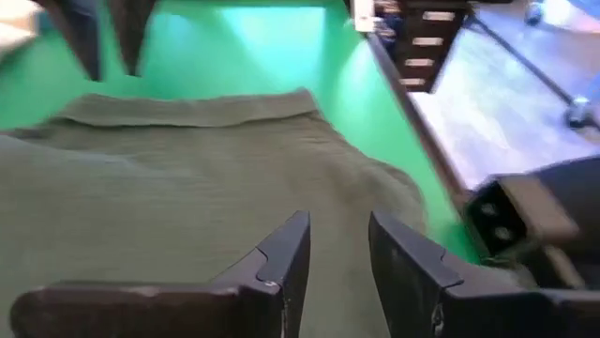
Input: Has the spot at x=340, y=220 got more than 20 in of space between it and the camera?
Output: no
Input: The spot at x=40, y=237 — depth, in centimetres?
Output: roughly 19 cm
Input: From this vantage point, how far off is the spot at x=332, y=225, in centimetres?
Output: roughly 21 cm
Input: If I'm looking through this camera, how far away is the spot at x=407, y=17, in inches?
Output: roughly 19 in
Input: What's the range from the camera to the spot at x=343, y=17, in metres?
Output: roughly 0.43 m
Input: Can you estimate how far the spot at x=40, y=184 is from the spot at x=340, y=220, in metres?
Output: roughly 0.21 m
